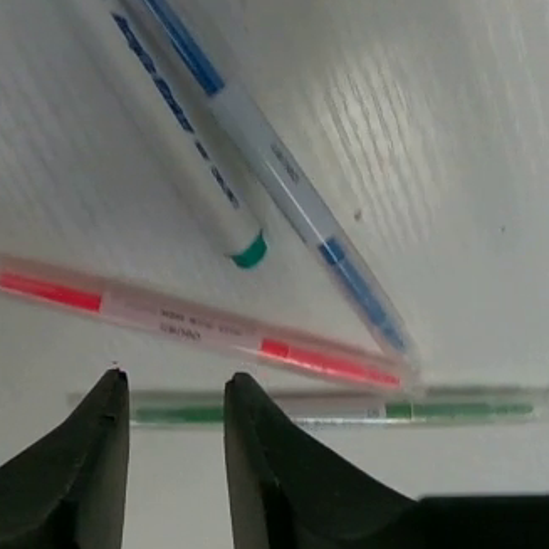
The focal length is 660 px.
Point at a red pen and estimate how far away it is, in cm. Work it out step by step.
Position in the image: (177, 319)
Opposite edges: (169, 337), (179, 298)
Size in pixels = sqrt((179 - 169)^2 + (337 - 298)^2) = 40 px
True size ≈ 1.2 cm
Depth = focal length * true size / size in pixels = 660 * 1.2 / 40 = 19.8 cm
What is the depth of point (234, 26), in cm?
15.5
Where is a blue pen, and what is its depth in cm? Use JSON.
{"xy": [328, 240], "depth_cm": 17.8}
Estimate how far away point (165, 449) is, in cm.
22.5
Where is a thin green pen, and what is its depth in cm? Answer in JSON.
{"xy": [378, 408], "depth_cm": 20.8}
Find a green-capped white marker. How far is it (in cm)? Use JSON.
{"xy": [143, 47], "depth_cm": 15.6}
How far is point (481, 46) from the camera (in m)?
0.15
